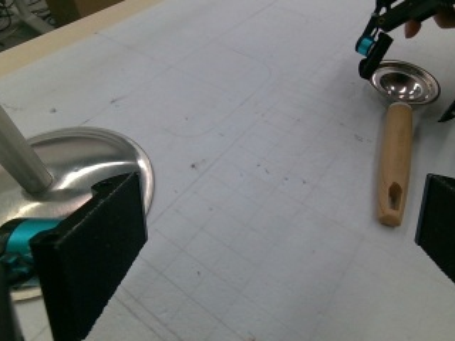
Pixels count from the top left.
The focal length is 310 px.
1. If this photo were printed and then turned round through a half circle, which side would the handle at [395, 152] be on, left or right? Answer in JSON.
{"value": "left"}
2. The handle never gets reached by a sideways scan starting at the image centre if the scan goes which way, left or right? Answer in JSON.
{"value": "left"}
